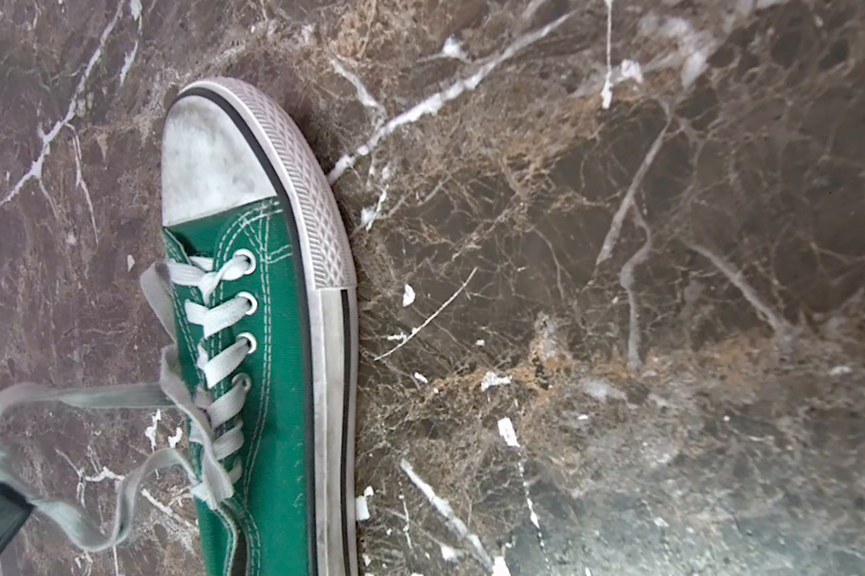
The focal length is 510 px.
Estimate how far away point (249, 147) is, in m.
0.205
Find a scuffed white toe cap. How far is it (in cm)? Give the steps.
Position in the image: (215, 176)
Opposite edges: (188, 96), (220, 212)
Span in the image = sqrt((220 - 188)^2 + (212 - 96)^2) = 120 px
True span: about 4.7 cm
Distance from the camera = focal length * true span / span in the image = 510 * 4.7 / 120 = 20.0 cm
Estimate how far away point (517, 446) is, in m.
0.196
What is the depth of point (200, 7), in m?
0.265
